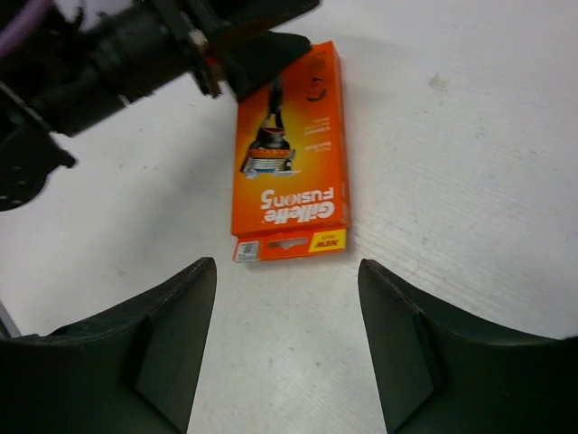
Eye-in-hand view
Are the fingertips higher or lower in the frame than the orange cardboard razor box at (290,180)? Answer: Lower.
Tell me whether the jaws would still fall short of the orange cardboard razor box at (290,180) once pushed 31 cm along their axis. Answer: No.
